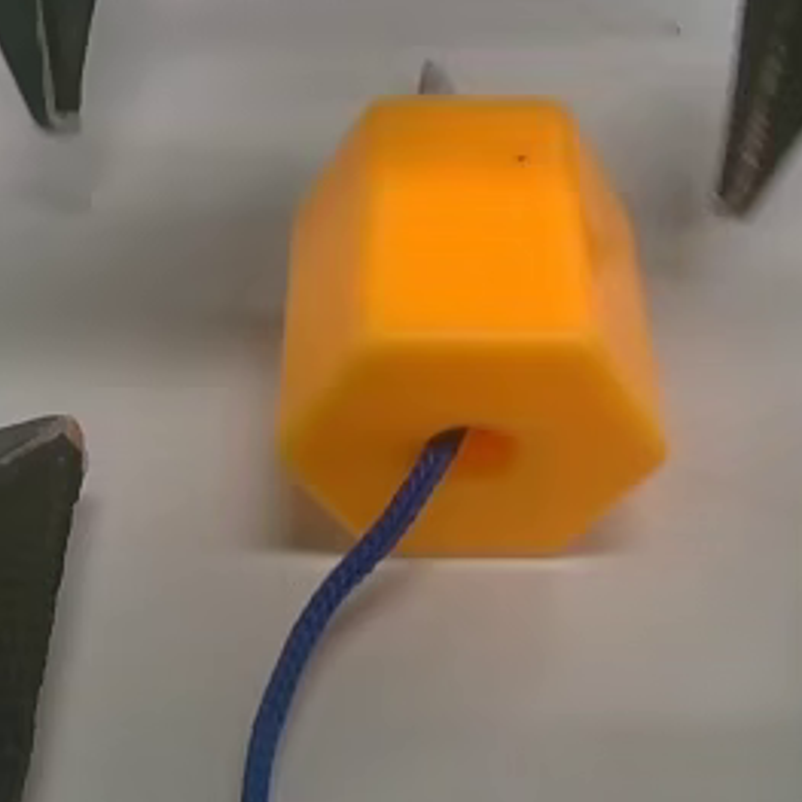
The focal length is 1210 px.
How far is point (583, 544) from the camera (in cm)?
10.6
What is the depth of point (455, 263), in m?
0.092
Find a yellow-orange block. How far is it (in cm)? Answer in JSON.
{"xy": [465, 318], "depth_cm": 8.8}
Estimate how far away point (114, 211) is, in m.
0.138
